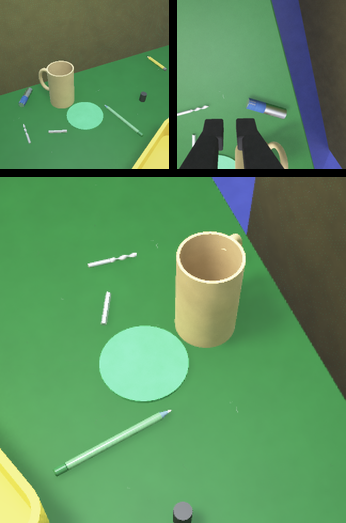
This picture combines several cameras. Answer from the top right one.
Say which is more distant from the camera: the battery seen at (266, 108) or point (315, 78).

Point (315, 78).

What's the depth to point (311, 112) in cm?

Roughly 141.5cm.

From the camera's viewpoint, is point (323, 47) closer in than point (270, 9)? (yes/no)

No.

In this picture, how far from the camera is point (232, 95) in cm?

Roughly 28.4cm.

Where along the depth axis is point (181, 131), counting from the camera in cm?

Roughly 29.9cm.

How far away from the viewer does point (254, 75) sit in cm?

Roughly 27.5cm.

